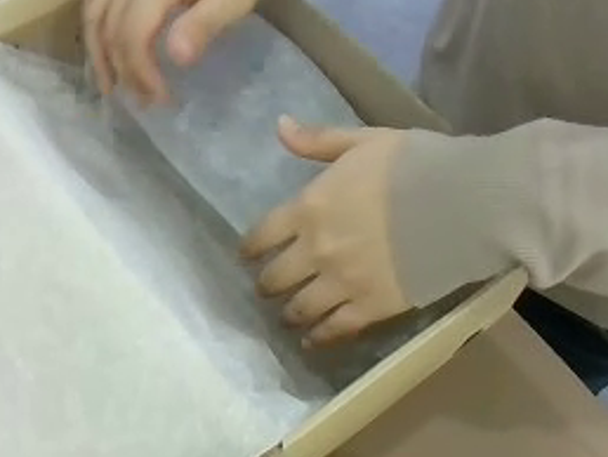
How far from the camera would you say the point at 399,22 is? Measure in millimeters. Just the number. 2156
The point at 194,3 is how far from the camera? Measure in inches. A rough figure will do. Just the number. 20
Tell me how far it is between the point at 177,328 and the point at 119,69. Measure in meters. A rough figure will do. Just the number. 0.18
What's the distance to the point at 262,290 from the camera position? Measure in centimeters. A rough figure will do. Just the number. 46
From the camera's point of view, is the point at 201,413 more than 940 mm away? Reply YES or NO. NO
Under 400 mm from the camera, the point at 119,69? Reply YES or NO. NO
